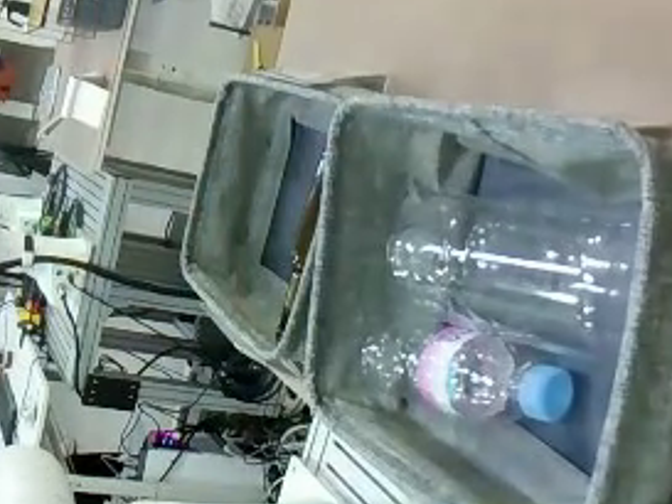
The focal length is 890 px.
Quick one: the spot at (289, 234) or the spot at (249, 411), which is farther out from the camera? The spot at (249, 411).
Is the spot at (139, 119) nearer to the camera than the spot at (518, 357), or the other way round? The spot at (518, 357).
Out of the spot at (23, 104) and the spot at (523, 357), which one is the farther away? The spot at (23, 104).
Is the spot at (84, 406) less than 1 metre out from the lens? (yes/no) No.
